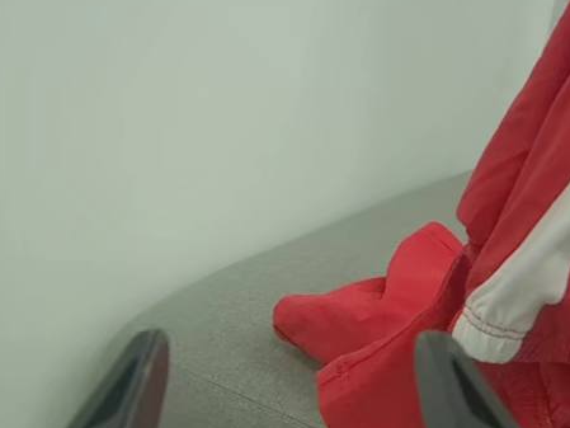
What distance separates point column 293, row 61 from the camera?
The depth is 80.7 centimetres.
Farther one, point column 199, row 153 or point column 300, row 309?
The farther one is point column 199, row 153.
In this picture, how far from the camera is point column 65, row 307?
Maybe 60.4 centimetres.
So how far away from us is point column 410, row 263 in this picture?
The camera is 53.0 centimetres from point column 410, row 263.
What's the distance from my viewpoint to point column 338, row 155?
Its depth is about 95.7 centimetres.
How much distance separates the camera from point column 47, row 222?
Around 56.9 centimetres.
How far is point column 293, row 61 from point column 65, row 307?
They're about 41.2 centimetres apart.
